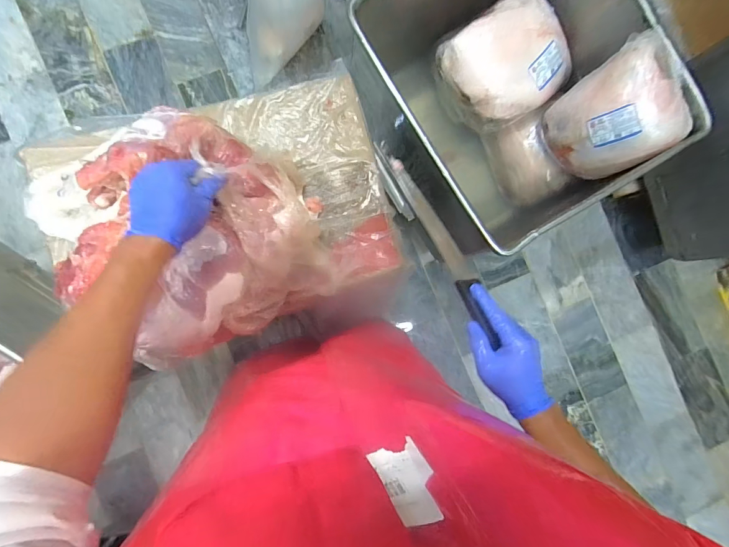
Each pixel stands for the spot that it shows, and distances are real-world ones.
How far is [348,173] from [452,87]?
1.811ft

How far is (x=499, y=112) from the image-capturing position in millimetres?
1012

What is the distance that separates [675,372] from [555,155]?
1.086 meters

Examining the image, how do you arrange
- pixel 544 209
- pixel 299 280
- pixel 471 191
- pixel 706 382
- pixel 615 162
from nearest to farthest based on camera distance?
pixel 299 280 → pixel 615 162 → pixel 544 209 → pixel 471 191 → pixel 706 382

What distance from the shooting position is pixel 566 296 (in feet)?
4.828

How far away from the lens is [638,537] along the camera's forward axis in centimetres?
18.9

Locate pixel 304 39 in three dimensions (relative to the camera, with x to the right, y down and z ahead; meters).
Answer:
(-0.219, -0.856, 1.360)

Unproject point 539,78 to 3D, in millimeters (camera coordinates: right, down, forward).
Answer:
(453, -505, 964)

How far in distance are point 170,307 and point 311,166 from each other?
0.347 m

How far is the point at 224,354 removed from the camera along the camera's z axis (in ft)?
4.357

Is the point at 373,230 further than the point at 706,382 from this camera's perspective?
No

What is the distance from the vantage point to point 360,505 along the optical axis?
161mm

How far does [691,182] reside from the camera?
1188 millimetres

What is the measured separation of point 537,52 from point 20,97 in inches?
65.46

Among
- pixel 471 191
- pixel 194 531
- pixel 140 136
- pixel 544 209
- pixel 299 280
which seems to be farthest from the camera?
pixel 471 191

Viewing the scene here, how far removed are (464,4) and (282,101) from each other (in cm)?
81.6

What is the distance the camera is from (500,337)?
1.601 ft

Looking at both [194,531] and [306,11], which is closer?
[194,531]

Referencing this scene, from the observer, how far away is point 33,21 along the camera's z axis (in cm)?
126.0

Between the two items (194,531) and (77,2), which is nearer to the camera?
(194,531)

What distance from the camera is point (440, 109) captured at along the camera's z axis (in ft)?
3.880

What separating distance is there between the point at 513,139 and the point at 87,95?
1.442m

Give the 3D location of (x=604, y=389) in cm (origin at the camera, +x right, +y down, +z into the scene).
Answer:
(93.5, 45.2, 145.4)
